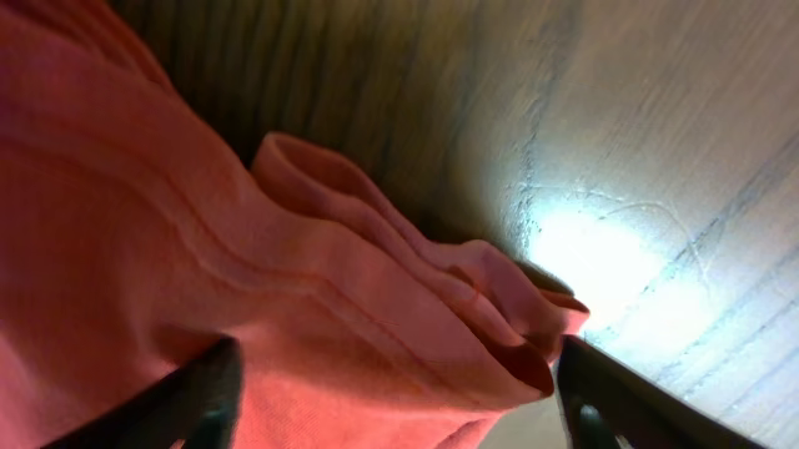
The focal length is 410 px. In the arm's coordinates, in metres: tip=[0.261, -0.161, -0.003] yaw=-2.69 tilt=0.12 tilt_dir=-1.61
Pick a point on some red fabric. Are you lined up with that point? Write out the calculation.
Red fabric: at (172, 250)
Going straight down, the gripper lands at: (394, 371)
Offset right in the image ≈ -0.044 m
Offset up in the image ≈ 0.033 m
Image right, in the arm's axes = (cos(yaw), sin(yaw)) = (cos(-2.69), sin(-2.69)) = (-0.900, -0.436)
Image up, in the arm's axes = (-sin(yaw), cos(yaw)) = (0.436, -0.900)
Move = offset right × image right + offset up × image up = -0.044 × (-0.900, -0.436) + 0.033 × (0.436, -0.900) = (0.054, -0.011) m
Target = tip + move = (0.261, -0.161) + (0.054, -0.011) = (0.315, -0.172) m
Distance to move = √(0.054² + (-0.011)²) = 0.055 m
Lined up (within 0.02 m)? 0.055 ≥ 0.02, so no
